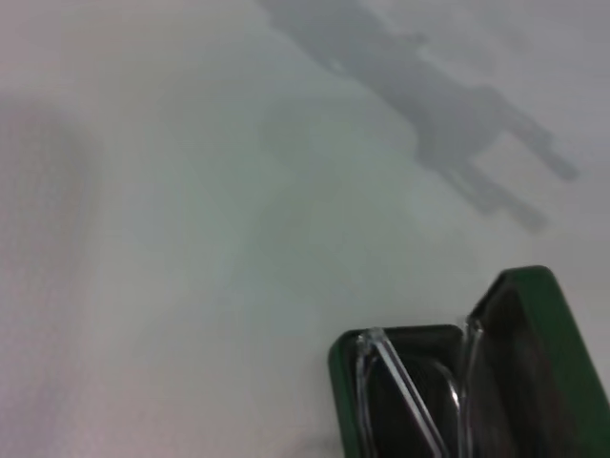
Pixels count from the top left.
**What distance separates pixel (406, 243) from the camera? Report lengths in inches.**
11.7 inches

**Kindly provide the distance between pixel (128, 151) and the case located at (534, 315). Report lengths in inches.**
7.6 inches

**Would the case located at (534, 315) be farther from the viewpoint than pixel (427, 133)? Yes or no?**
No

**If I'm looking through this camera, how far away is pixel (454, 301)? Report lengths in inches.**
11.2 inches

**Let me check the distance from pixel (498, 165) to pixel (406, 243). Report lengths in inches.**
3.7 inches

**How far do you reckon pixel (429, 27) is from pixel (120, 303)? Report lengths in inches.**
11.3 inches

